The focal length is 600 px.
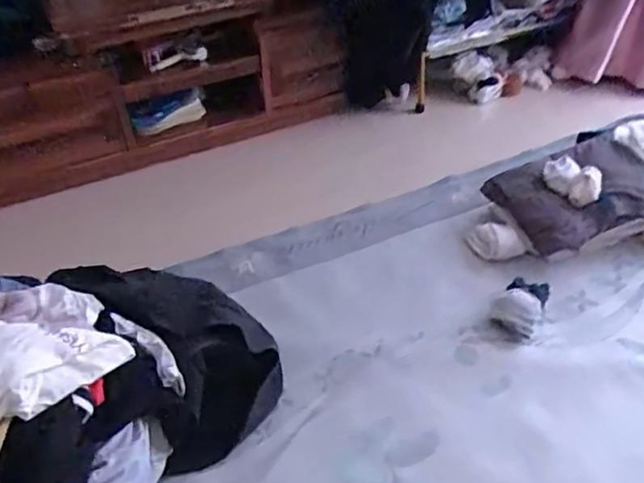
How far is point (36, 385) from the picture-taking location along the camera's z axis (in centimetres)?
67.0

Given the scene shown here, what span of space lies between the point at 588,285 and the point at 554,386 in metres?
0.249

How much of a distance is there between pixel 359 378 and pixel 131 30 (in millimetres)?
1427

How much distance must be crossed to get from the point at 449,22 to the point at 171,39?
103.3cm

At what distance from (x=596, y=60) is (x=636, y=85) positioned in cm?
20.6

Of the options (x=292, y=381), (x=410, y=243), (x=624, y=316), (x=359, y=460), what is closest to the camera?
(x=359, y=460)

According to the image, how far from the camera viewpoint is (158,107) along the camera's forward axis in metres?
2.071

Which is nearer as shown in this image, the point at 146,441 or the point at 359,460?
the point at 146,441

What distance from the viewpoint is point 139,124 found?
2036 millimetres

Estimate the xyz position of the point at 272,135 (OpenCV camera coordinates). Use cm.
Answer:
(-18.4, -38.7, 218.5)

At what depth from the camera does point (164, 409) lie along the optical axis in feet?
2.604

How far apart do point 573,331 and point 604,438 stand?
8.63 inches

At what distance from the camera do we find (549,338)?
3.281 ft

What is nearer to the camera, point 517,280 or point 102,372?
point 102,372

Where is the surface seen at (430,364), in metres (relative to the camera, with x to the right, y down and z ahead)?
(0.175, 0.199, 0.980)

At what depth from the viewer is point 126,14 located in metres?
1.840

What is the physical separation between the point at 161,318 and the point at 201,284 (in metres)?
0.099

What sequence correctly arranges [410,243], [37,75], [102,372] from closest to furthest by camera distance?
[102,372], [410,243], [37,75]

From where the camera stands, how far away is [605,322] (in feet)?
3.433

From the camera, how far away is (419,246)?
118.0 cm

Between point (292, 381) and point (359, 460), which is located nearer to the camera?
point (359, 460)

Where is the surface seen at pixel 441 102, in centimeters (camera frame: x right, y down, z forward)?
(48.0, -56.3, 243.7)

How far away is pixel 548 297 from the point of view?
1.045 metres
